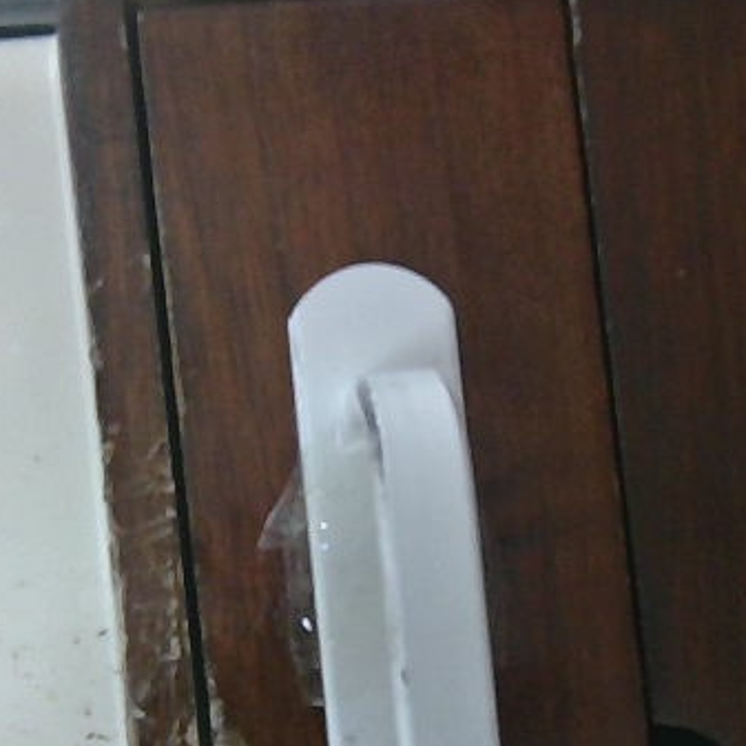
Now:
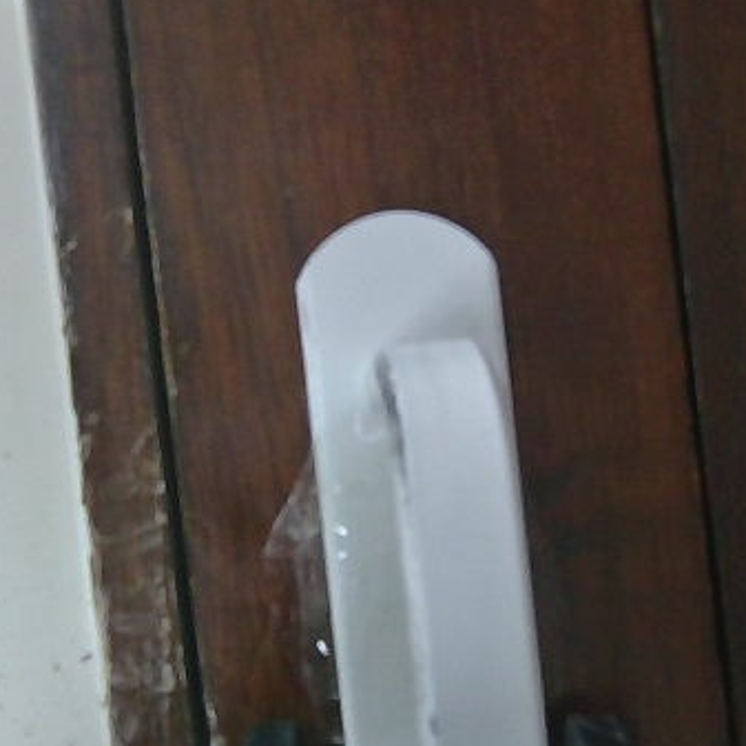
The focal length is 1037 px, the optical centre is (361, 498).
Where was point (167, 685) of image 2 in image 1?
[174, 654]
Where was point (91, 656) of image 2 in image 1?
[107, 631]
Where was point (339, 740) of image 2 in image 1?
[320, 702]
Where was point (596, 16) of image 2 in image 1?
[534, 107]
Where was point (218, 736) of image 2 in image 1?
[216, 699]
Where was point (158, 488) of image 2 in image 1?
[169, 487]
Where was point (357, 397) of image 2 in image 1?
[339, 416]
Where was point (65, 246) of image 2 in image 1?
[92, 285]
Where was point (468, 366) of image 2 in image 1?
[432, 391]
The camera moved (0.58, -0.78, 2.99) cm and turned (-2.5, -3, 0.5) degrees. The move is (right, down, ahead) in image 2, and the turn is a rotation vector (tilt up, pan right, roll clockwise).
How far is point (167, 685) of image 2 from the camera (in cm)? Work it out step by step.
In image 1: (174, 654)
Lens distortion: small
Without the rotation = (174, 654) rotated by (2.5, 3, -0.5) degrees = (232, 608)
Parallax in y = 608 − 685 = -77 px
Pixels from centre = 608 − 498 = 110 px
Depth = (focal length × move down − pixels from centre × move ahead) ÷ parallax = (1037 × (-0.78) − 110 × 2.99) ÷ (-77) = (-808.86 − 328.9) ÷ (-77) = -1137.76 ÷ (-77) = 14.8 cm
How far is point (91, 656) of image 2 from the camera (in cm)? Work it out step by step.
In image 1: (107, 631)
Lens distortion: small
Without the rotation = (107, 631) rotated by (2.5, 3, -0.5) degrees = (166, 586)
Parallax in x = 166 − 91 = 75 px
Pixels from centre = 166 − 361 = -195 px
Depth = (focal length × move right − pixels from centre × move ahead) ÷ parallax = (1037 × 0.58 − (-195) × 2.99) ÷ 75 = (601.46 − (-583.05)) ÷ 75 = 1184.51 ÷ 75 = 15.8 cm
